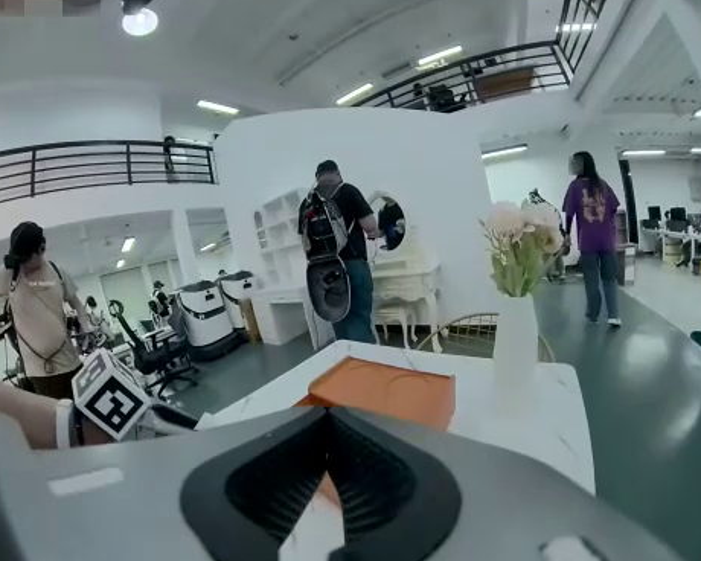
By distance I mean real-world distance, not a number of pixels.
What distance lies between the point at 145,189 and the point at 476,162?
432.8cm

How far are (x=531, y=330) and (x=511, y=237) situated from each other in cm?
14.6

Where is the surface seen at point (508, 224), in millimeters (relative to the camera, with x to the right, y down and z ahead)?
(228, -82, 300)

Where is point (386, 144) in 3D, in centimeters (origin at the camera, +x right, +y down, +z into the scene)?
(37.8, -138.3, 216.4)

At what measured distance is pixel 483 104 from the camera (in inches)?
103.65

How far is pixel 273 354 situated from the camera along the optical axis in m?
2.573

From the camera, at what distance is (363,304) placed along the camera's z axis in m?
1.695

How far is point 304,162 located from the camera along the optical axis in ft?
8.631

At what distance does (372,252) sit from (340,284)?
40.78 inches

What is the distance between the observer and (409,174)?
2141 mm

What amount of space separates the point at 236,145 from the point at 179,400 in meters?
3.658

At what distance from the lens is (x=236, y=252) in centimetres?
361.8

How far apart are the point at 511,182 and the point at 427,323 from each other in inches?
130.75

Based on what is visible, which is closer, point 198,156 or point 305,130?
point 305,130

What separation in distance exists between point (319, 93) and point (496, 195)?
5484 mm

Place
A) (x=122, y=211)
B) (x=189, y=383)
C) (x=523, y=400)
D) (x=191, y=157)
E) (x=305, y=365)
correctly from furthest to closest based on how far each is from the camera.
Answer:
(x=191, y=157)
(x=122, y=211)
(x=189, y=383)
(x=305, y=365)
(x=523, y=400)

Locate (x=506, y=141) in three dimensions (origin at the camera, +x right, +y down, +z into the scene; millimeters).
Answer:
(2710, -2405, 3284)

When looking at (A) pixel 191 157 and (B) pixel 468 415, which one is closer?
(B) pixel 468 415

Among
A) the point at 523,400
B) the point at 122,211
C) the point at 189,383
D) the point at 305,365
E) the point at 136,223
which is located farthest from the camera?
the point at 136,223

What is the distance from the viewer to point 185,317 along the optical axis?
2565 mm

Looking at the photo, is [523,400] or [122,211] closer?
[523,400]

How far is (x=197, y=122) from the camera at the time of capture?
4.534 meters

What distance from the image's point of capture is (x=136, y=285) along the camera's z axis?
527.9 cm
